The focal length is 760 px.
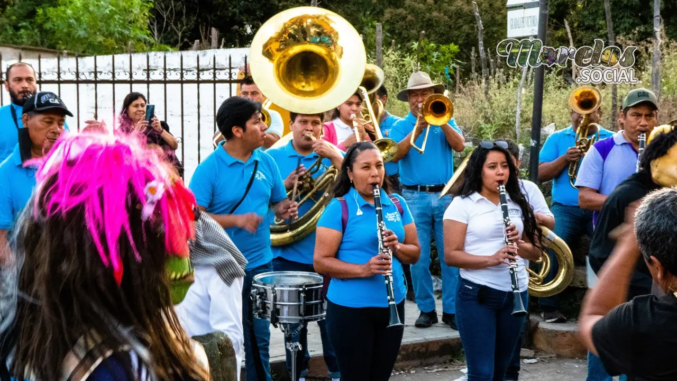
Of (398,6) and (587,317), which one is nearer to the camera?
(587,317)

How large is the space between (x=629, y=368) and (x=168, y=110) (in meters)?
9.18

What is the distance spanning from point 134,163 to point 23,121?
297 cm

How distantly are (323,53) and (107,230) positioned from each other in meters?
4.95

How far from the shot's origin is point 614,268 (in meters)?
2.41

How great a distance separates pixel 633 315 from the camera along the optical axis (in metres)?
2.19

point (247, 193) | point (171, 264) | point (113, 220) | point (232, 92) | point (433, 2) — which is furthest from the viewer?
point (433, 2)

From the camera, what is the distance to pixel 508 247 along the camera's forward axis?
13.6 feet

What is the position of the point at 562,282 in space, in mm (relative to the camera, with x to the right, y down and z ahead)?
(1584, 653, 5383)

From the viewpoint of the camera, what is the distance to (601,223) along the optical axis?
3.79m

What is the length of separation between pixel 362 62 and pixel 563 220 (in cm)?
212

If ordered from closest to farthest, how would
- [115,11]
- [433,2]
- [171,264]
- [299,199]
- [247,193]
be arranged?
[171,264] → [247,193] → [299,199] → [115,11] → [433,2]

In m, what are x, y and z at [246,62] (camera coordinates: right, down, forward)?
(-0.97, -1.35, 8.00)

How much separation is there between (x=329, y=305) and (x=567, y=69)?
12.3m

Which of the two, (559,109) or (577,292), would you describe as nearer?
(577,292)

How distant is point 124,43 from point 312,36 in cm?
1180

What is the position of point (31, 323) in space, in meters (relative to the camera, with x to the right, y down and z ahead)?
(-0.61, 0.26, 1.51)

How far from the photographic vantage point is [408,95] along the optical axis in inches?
277

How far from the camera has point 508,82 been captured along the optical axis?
482 inches

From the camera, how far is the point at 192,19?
22.6 m

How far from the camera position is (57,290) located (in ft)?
4.84

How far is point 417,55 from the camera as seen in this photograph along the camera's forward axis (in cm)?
1262
